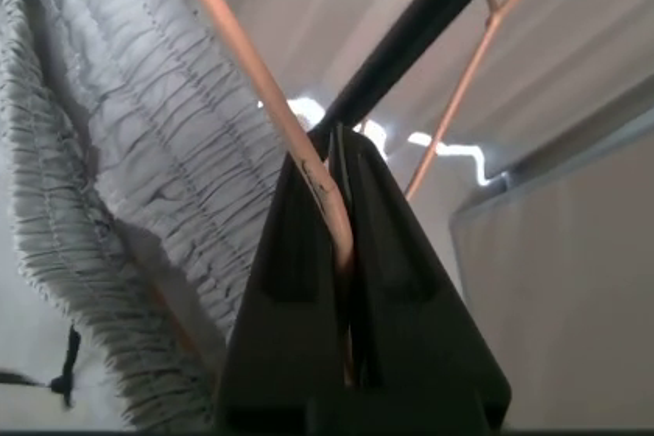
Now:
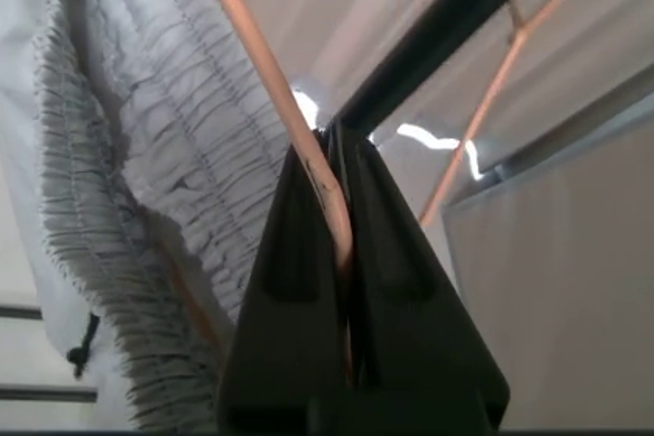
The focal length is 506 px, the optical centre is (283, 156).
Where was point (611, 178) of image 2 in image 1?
[615, 186]
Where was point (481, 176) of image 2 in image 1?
[487, 183]
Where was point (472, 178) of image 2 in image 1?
[478, 185]
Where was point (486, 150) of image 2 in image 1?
[493, 157]
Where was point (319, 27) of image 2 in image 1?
[331, 35]
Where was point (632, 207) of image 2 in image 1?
[636, 215]
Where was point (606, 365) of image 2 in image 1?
[609, 371]
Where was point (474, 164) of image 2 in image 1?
[480, 171]
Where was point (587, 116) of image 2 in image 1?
[593, 126]
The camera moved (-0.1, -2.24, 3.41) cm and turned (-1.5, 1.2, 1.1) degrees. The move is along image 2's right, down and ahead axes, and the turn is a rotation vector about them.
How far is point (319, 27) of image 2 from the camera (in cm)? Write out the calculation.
Match in image 1: (331, 35)
Lens distortion: small
Without the rotation = (331, 35) rotated by (1.5, -1.2, -1.1) degrees = (318, 20)
Shift in y = 20 - 27 = -7 px, too small to triangulate
Depth by eye ≈ 114.3 cm
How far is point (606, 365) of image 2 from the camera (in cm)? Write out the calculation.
Match in image 1: (609, 371)
Lens distortion: small
Without the rotation = (609, 371) rotated by (1.5, -1.2, -1.1) degrees = (595, 347)
Shift in y = 347 - 365 = -18 px
Pixels from centre = 347 - 156 = 191 px
Depth = (focal length · move down - pixels from centre · move ahead) / shift = (506 · (-2.24) - 191 · 3.41) / (-18) = (-1133.44 - 651.31) / (-18) = -1784.75 / (-18) = 99.2 cm
